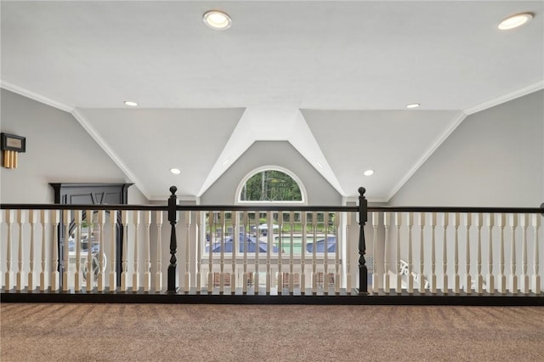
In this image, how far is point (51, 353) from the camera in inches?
63.8

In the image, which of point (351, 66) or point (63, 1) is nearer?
point (63, 1)

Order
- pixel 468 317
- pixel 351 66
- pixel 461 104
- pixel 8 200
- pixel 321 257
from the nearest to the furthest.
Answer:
pixel 468 317 → pixel 351 66 → pixel 8 200 → pixel 461 104 → pixel 321 257

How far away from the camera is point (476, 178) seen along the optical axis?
3.77m

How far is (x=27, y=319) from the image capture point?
6.48 feet

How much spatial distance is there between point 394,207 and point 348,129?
2139mm

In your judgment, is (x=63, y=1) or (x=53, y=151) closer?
(x=63, y=1)

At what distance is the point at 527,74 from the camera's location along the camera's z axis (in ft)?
8.68

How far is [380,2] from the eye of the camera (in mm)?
1648

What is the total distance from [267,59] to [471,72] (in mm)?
1970

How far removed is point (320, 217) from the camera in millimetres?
6621

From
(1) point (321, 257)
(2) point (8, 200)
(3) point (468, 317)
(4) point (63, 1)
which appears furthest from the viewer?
(1) point (321, 257)

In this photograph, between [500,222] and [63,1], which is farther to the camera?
[500,222]

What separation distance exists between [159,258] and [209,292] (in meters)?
0.53

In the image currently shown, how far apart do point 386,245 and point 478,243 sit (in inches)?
29.7

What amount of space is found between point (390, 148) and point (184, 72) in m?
3.55

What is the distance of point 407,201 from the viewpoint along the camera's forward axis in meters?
5.56

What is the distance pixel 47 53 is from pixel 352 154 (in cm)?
420

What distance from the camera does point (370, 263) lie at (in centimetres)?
639

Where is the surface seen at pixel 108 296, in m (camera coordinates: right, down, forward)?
(-1.36, 0.96, 2.27)

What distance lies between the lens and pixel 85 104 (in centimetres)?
367

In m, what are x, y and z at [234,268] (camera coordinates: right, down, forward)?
(-0.33, 0.75, 2.35)

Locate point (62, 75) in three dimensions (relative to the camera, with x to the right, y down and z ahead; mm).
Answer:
(-2088, -1055, 2719)
